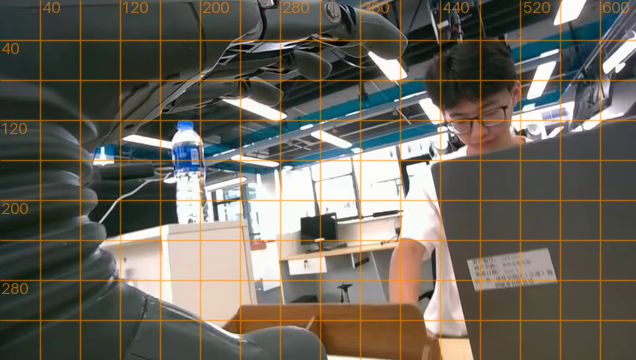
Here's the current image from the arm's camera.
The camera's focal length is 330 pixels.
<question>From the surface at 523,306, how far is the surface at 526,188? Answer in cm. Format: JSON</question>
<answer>{"value_cm": 10.3}</answer>
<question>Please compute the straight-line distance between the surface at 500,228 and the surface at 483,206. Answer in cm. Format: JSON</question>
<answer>{"value_cm": 2.4}</answer>
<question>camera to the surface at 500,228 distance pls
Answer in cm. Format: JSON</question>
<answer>{"value_cm": 28.0}</answer>
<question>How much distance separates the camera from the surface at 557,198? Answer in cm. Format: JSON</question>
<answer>{"value_cm": 26.5}</answer>
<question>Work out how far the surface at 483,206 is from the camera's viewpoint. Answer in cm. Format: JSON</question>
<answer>{"value_cm": 28.3}</answer>
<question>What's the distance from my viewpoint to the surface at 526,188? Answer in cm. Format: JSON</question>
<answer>{"value_cm": 27.2}</answer>
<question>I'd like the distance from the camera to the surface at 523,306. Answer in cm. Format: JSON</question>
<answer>{"value_cm": 27.8}</answer>
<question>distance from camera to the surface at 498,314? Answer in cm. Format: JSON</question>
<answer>{"value_cm": 28.5}</answer>
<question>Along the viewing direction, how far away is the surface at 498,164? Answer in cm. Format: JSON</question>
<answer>{"value_cm": 27.8}</answer>
